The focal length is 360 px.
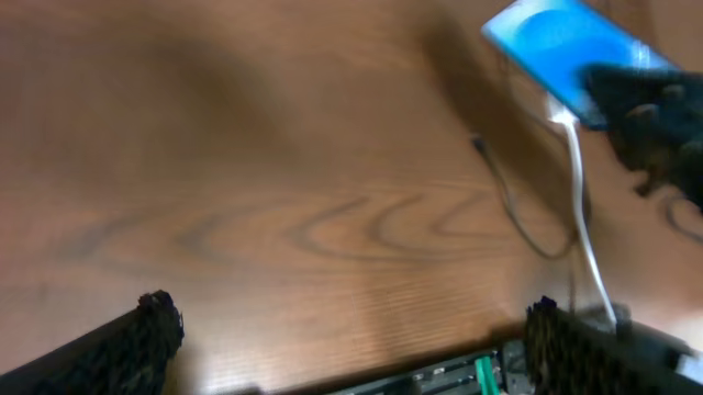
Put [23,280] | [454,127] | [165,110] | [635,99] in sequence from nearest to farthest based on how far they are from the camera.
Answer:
[635,99]
[23,280]
[165,110]
[454,127]

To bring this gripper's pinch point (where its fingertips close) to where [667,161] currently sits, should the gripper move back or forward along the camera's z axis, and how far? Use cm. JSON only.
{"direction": "forward", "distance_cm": 14.1}

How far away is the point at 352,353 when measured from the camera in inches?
15.81

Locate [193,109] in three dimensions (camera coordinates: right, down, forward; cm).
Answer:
(-16.9, -9.4, 37.3)

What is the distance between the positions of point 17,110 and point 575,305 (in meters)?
0.74

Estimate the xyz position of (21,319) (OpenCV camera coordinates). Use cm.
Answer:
(-27.4, 10.1, 29.1)

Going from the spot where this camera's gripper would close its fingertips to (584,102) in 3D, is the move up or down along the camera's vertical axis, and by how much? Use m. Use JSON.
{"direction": "up", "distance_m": 0.110}

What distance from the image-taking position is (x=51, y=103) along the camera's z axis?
1.057 ft

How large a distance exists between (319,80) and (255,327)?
29.4cm

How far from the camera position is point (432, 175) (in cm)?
49.0

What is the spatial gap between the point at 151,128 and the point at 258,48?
0.15m

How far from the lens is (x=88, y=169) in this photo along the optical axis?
0.33 meters

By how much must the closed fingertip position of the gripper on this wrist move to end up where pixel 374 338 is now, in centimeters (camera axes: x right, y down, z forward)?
(2.4, 13.0, 32.0)

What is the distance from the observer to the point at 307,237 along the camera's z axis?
1.320 feet

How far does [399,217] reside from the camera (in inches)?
17.98

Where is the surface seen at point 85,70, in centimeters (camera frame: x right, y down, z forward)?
(-25.7, -12.2, 33.7)

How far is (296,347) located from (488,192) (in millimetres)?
344

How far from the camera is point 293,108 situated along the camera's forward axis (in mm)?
420

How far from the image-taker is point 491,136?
1.806ft

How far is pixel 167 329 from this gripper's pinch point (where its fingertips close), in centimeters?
4.7

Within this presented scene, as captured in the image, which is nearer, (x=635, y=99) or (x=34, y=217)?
(x=635, y=99)

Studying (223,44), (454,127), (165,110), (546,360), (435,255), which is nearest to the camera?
(546,360)

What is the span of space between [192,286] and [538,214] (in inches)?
19.84

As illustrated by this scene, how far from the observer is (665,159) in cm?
23.6

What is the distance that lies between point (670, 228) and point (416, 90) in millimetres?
628

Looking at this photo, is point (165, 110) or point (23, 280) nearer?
point (23, 280)
